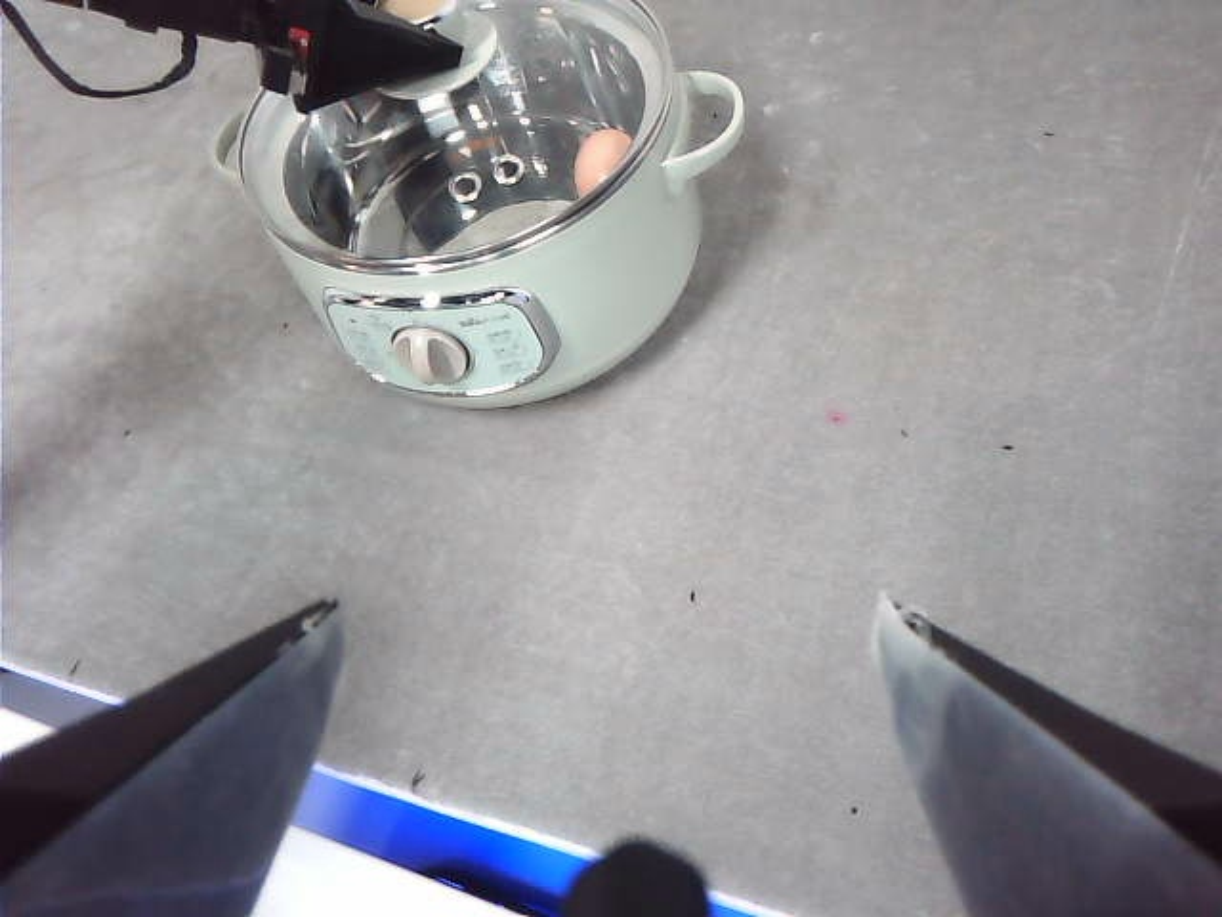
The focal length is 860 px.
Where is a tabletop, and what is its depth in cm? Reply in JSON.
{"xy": [860, 440], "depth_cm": 47.2}
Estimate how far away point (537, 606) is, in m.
0.454
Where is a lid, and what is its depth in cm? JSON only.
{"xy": [516, 115], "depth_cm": 53.4}
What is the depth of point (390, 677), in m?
0.447
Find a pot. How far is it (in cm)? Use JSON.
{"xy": [516, 268], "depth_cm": 41.1}
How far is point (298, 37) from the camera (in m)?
0.399
